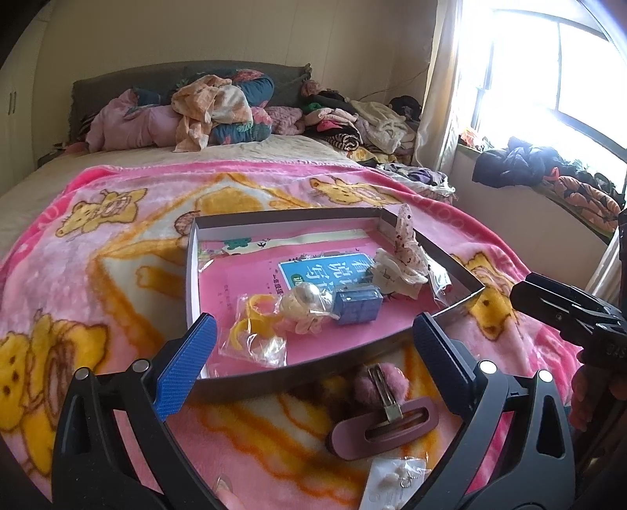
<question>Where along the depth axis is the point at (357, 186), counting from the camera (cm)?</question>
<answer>63.4 cm</answer>
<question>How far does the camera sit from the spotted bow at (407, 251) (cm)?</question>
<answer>26.1 cm</answer>
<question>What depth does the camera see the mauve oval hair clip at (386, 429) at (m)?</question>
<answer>0.127 m</answer>
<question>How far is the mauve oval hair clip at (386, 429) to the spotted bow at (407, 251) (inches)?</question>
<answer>7.5 in</answer>
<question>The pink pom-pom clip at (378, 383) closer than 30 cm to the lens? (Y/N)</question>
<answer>Y</answer>
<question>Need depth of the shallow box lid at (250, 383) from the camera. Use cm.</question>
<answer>12.9 cm</answer>
